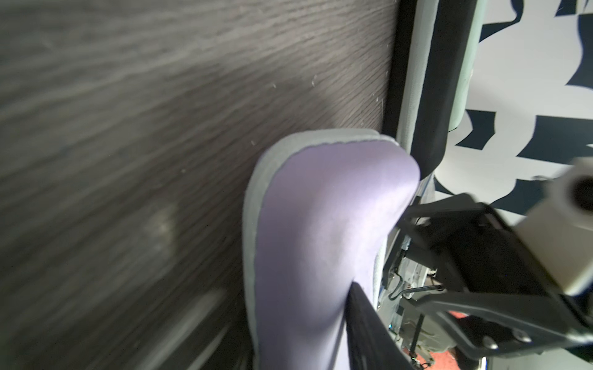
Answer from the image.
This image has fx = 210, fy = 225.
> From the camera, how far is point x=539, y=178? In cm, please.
49.9 cm.
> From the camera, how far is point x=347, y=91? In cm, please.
10.6 cm.
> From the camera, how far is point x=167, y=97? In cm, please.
4.6 cm.
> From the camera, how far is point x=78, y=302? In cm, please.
4.4 cm.
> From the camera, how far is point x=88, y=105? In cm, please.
3.8 cm.
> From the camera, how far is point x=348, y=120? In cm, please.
11.6 cm.
